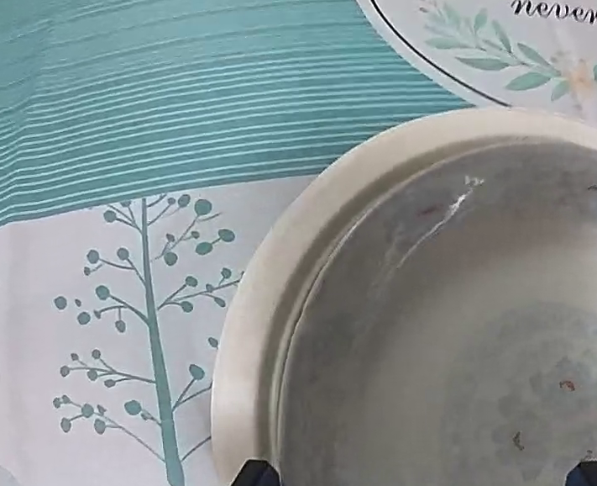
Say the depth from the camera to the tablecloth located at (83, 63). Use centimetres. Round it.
22cm
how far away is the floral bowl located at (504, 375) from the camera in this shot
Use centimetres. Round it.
15cm
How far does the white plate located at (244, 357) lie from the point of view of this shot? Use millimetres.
152mm
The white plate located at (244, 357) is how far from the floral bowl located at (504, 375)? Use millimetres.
81mm
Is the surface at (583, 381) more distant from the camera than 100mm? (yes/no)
Yes
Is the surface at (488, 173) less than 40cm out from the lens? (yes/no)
Yes
